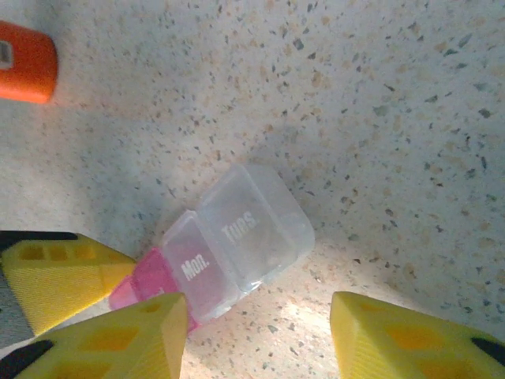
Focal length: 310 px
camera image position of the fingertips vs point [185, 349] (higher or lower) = higher
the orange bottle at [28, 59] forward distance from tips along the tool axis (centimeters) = 16
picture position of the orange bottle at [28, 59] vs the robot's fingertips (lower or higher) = higher
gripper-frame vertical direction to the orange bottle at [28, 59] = up
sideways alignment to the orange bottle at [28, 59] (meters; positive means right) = -0.15
